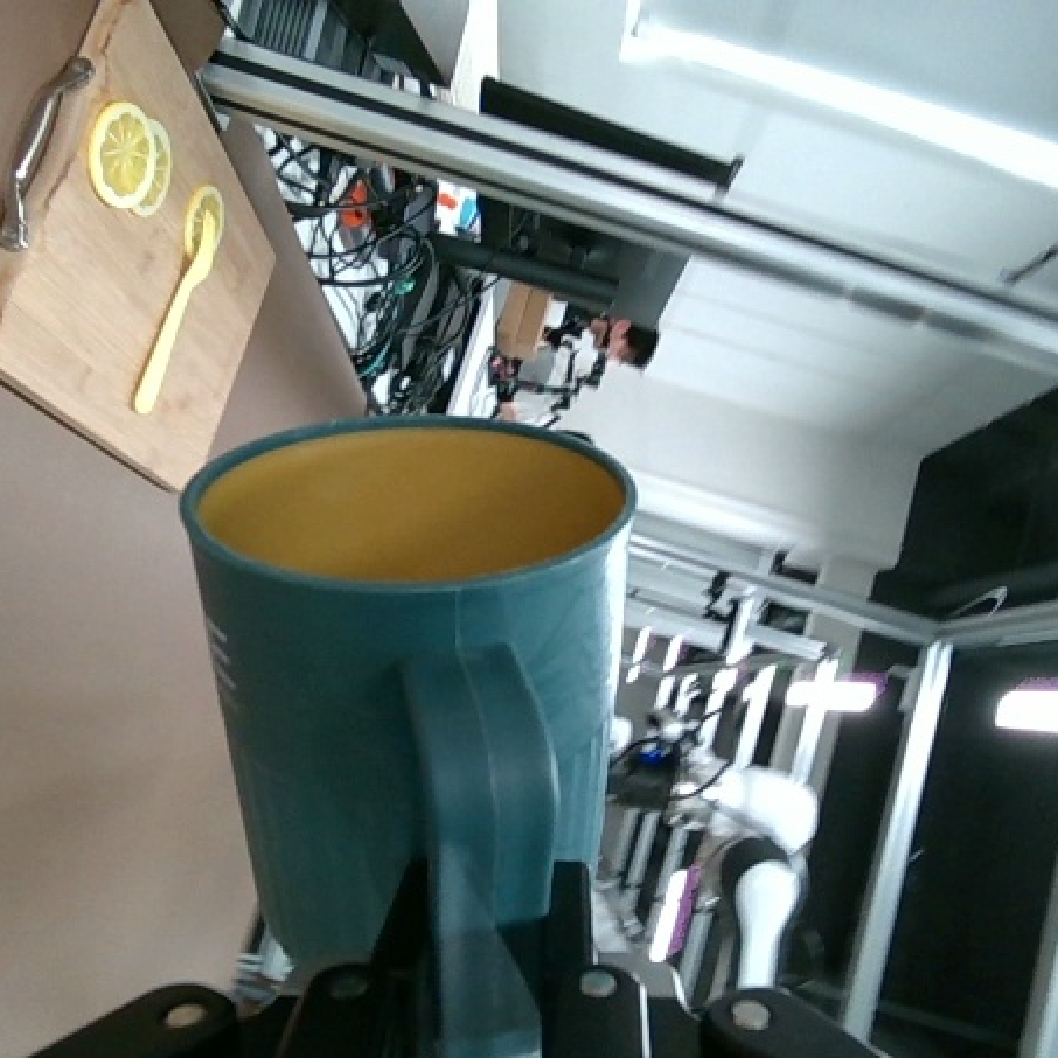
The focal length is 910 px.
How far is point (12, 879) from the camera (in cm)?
71.1
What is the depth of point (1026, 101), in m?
2.923
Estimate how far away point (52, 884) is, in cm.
78.9
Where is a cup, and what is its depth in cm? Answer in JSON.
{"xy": [407, 701], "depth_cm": 13.0}
